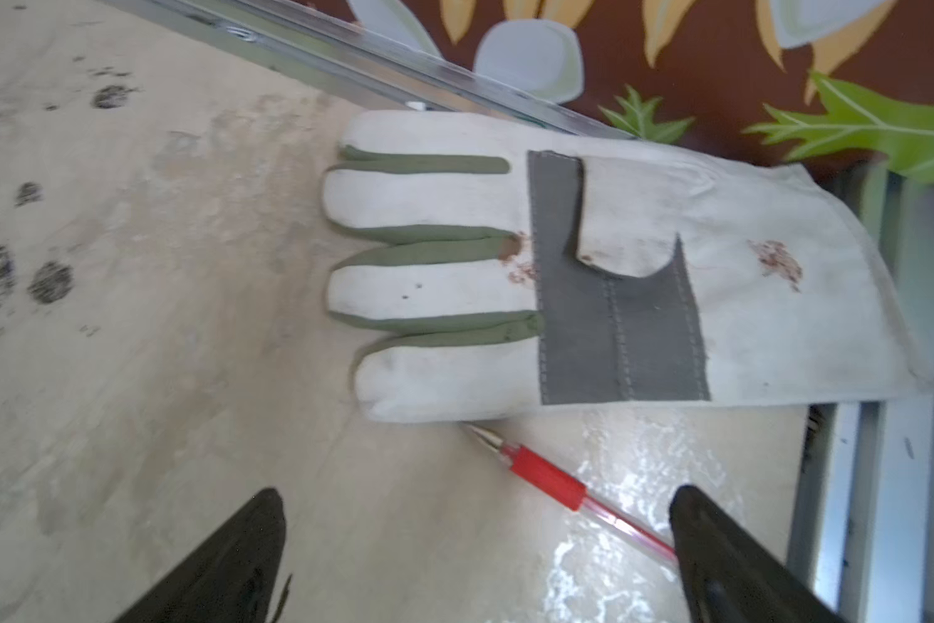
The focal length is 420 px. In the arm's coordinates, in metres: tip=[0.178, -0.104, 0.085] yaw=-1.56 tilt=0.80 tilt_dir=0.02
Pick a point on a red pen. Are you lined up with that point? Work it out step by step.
Red pen: at (533, 468)
Where the gripper would land if lowered straight down: (477, 478)
Gap right in the picture ≈ 0.022 m
Gap up in the picture ≈ 0.005 m
Picture right, in the arm's axes = (cos(yaw), sin(yaw)) = (cos(-1.56), sin(-1.56)) = (0.011, -1.000)
Picture up, in the arm's axes = (-sin(yaw), cos(yaw)) = (1.000, 0.011)
Move = gap right × picture right + gap up × picture up = 0.022 × (0.011, -1.000) + 0.005 × (1.000, 0.011) = (0.005, -0.022) m
Goal = tip + move = (0.178, -0.104) + (0.005, -0.022) = (0.183, -0.126) m
Distance to move = √(0.005² + (-0.022)²) = 0.023 m
Lined up (within 0.02 m)? 0.023 ≥ 0.02, so no
